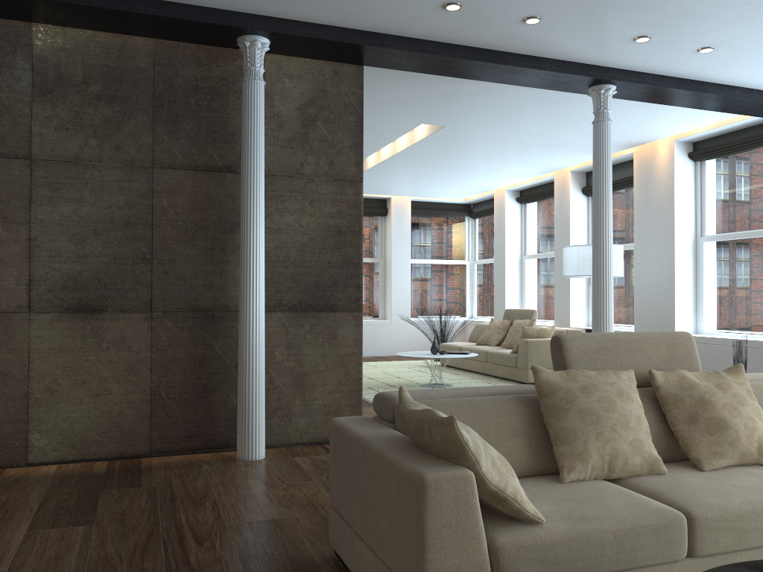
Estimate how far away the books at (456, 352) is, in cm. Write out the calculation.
Endpoints: (446, 352), (469, 352)
Actual size ≈ 29.6 cm
Apparent size = 469 - 446 = 23 px
Focal length ≈ 660 px
Distance = focal length × actual size / apparent size = 660 × 29.6 / 23 = 849.4 cm
